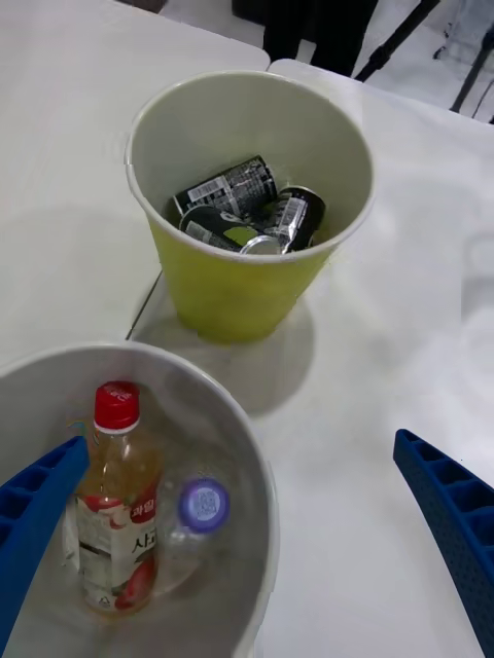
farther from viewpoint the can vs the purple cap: the can
